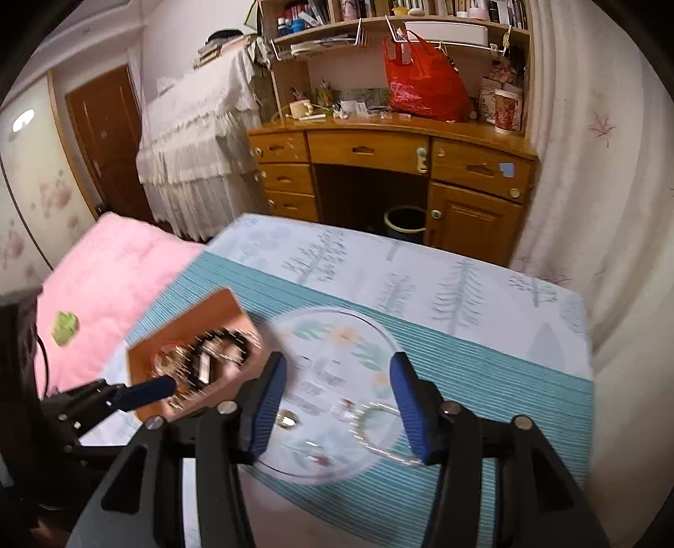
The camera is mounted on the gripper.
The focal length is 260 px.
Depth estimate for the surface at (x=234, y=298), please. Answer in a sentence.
In camera coordinates, the surface at (x=234, y=298) has a depth of 304 mm.

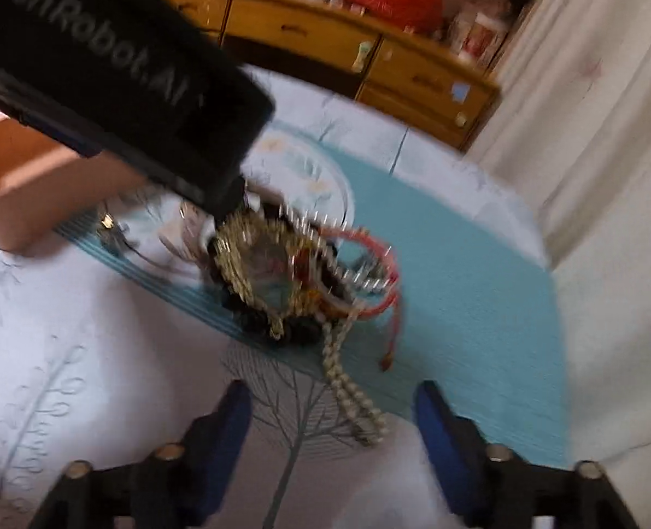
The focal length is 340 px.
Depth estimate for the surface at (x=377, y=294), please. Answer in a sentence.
In camera coordinates, the surface at (x=377, y=294) has a depth of 223 mm.

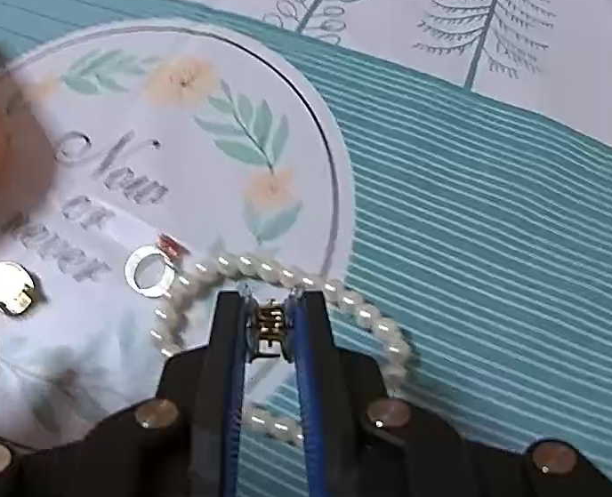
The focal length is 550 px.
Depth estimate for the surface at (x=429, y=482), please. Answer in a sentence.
In camera coordinates, the surface at (x=429, y=482) has a depth of 71 mm.

